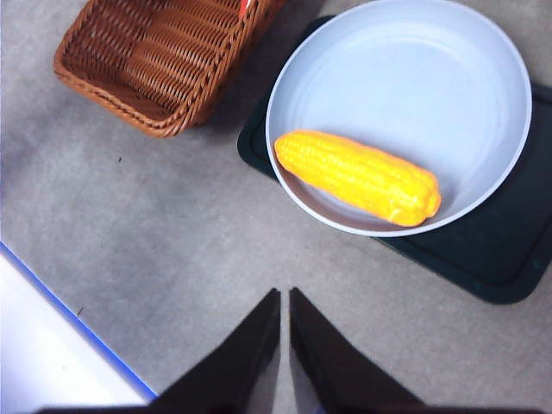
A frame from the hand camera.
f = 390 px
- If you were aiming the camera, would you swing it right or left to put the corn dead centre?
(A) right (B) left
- A
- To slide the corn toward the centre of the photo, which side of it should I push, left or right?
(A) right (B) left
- A
